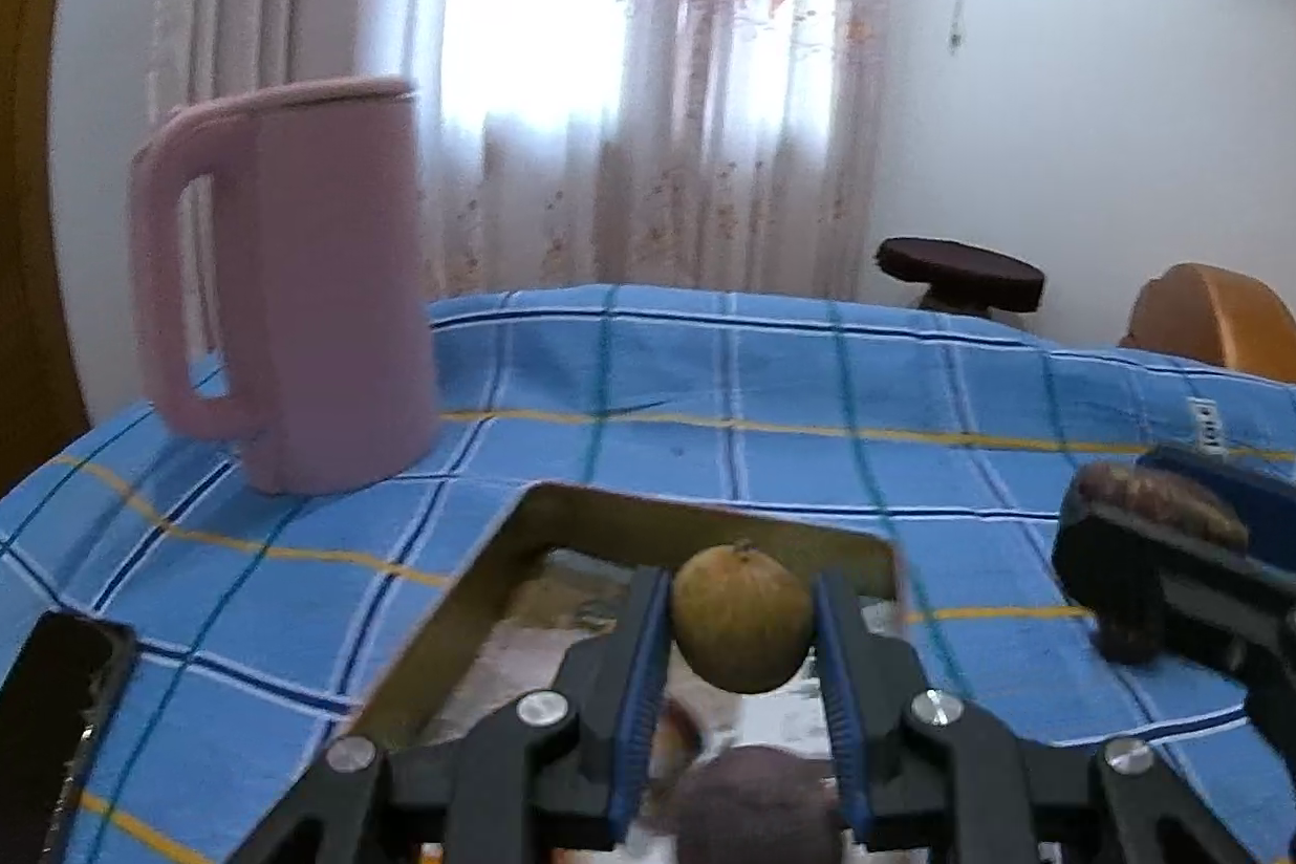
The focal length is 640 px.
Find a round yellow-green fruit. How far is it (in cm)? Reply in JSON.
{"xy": [744, 616], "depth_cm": 10.7}
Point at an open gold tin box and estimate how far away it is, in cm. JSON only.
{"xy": [487, 601], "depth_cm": 21.8}
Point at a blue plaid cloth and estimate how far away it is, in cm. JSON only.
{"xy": [759, 380], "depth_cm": 41.1}
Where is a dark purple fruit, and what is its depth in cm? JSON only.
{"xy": [756, 845], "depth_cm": 12.3}
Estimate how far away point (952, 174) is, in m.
2.346
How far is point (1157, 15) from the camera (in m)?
1.690
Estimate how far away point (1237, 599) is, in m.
0.074
